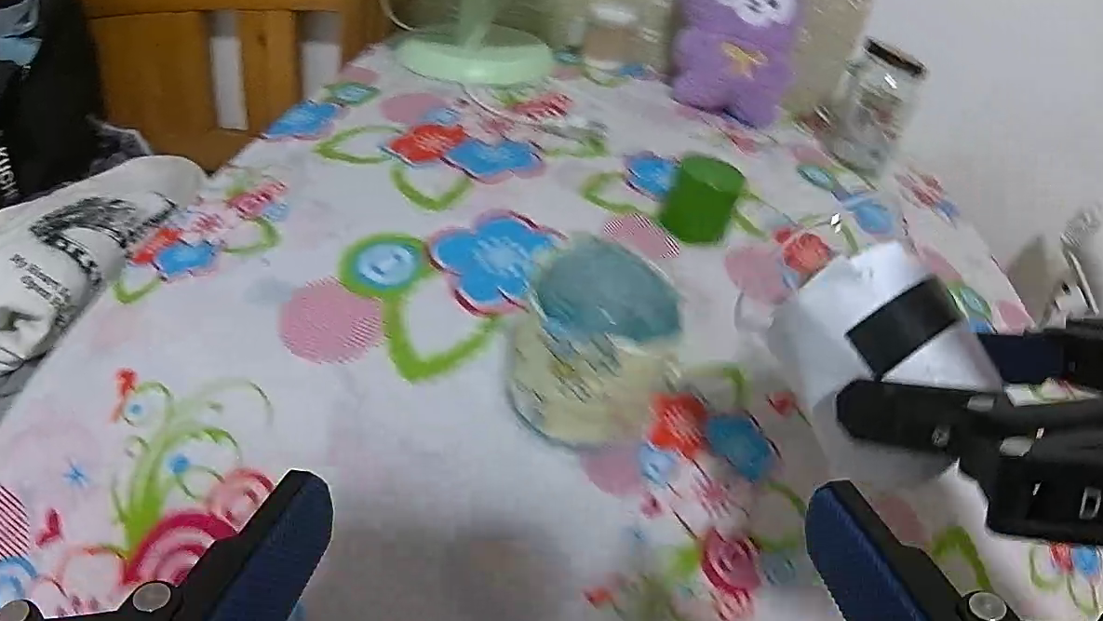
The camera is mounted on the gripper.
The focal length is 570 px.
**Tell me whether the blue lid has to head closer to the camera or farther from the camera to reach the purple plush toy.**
farther

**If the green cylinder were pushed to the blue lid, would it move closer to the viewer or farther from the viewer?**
closer

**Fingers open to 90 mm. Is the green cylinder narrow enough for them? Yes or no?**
Yes.

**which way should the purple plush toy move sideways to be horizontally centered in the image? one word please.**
left

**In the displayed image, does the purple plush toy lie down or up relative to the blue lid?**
up

